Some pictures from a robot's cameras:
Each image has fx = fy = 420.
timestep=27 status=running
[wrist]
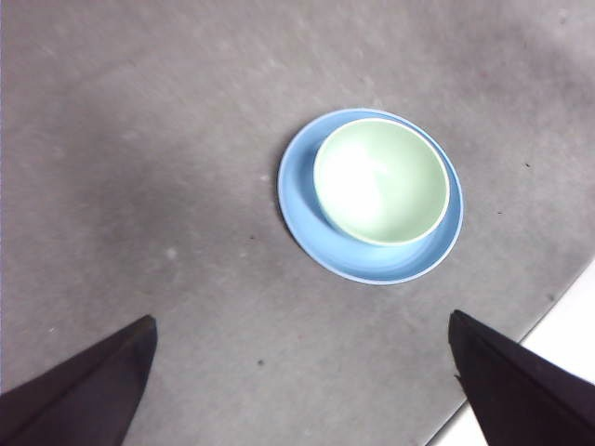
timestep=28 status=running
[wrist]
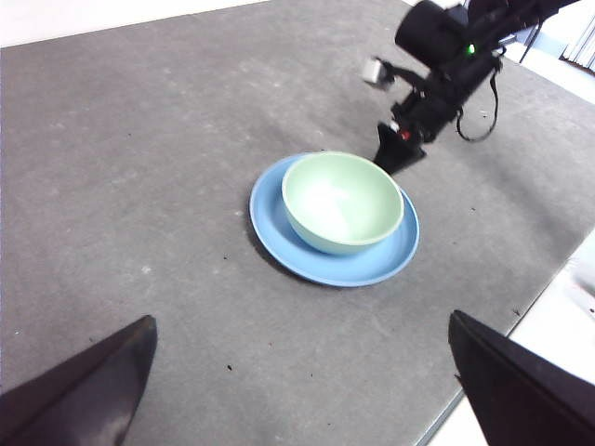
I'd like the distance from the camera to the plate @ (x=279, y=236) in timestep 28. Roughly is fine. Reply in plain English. The z-distance from the camera to the plate @ (x=279, y=236) in timestep 28 is 0.48 m.
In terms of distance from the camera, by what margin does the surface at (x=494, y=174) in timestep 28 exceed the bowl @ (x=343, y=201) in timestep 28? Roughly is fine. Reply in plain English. The range offset of the surface at (x=494, y=174) in timestep 28 beyond the bowl @ (x=343, y=201) in timestep 28 is 0.12 m.
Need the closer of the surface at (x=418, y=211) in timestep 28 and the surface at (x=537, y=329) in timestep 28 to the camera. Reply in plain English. Of the surface at (x=537, y=329) in timestep 28 and the surface at (x=418, y=211) in timestep 28, the one nearer the lens is the surface at (x=537, y=329) in timestep 28.
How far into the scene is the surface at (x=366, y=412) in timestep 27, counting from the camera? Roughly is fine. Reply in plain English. In camera coordinates, the surface at (x=366, y=412) in timestep 27 has a depth of 0.39 m.
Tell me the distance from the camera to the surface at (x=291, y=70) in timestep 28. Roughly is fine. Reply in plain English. Seen from the camera, the surface at (x=291, y=70) in timestep 28 lies at a depth of 0.76 m.
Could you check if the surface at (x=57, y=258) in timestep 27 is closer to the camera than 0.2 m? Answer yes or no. no
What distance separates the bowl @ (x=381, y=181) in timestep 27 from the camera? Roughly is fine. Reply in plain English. The bowl @ (x=381, y=181) in timestep 27 has a depth from the camera of 0.47 m.
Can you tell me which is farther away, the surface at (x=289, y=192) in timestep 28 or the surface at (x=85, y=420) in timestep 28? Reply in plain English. Between the surface at (x=289, y=192) in timestep 28 and the surface at (x=85, y=420) in timestep 28, the object deeper in the scene is the surface at (x=289, y=192) in timestep 28.
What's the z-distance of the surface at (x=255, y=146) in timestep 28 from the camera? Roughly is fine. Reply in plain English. The estimated depth of the surface at (x=255, y=146) in timestep 28 from the camera is 0.60 m.
